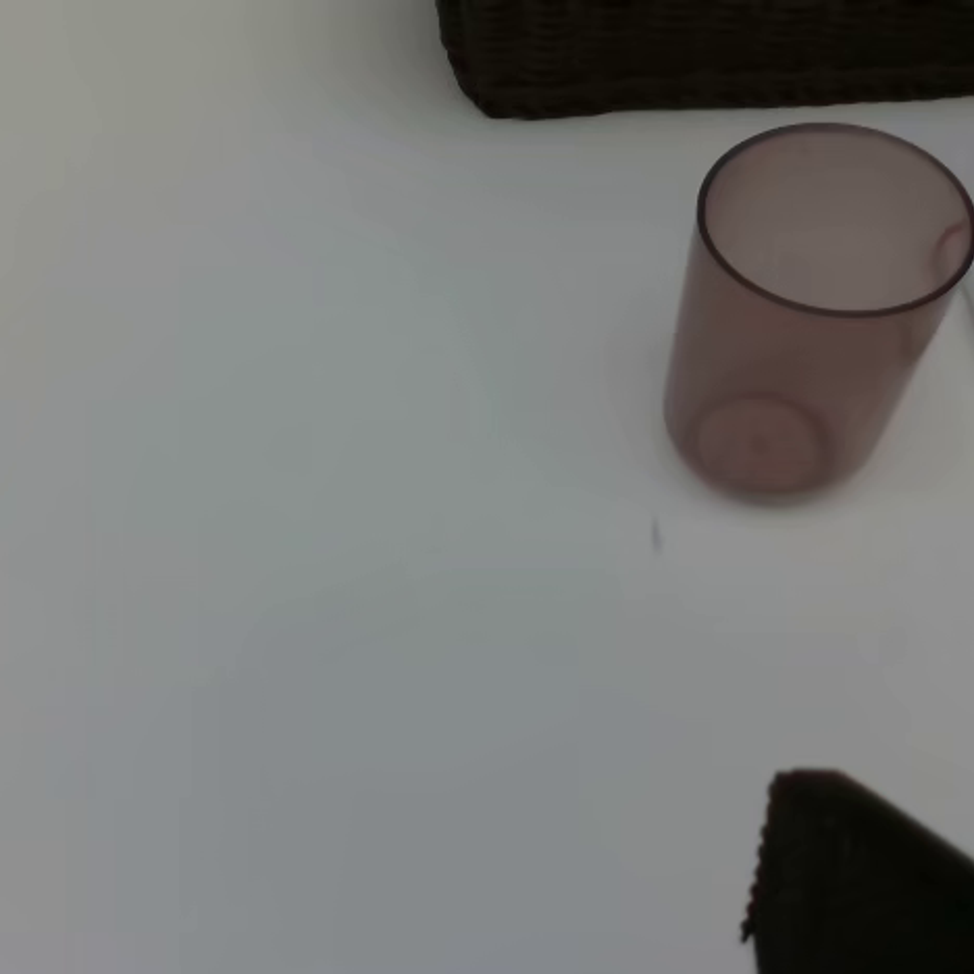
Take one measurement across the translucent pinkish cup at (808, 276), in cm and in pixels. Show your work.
Physical span ≈ 10.9 cm
Opposite edges: (702, 480), (884, 133)
Apparent span = √((884 - 702)² + (480 - 133)²) = 392 px
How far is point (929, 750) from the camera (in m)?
0.347
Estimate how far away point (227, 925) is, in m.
0.336
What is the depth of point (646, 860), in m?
0.337
